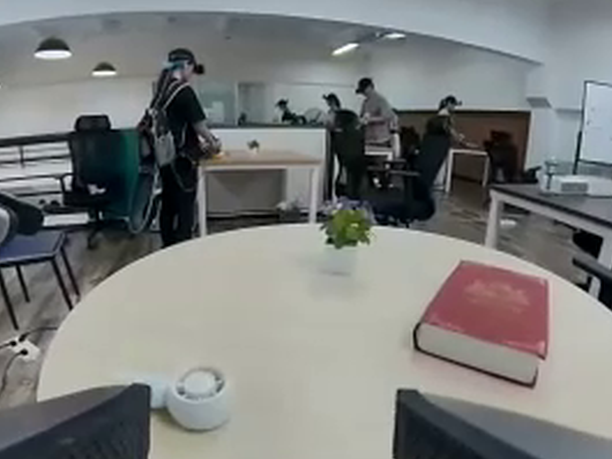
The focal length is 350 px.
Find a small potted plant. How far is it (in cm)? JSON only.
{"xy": [347, 229], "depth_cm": 68.4}
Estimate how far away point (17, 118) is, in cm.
448.6
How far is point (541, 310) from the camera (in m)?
0.467
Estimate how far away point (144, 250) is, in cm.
294.2
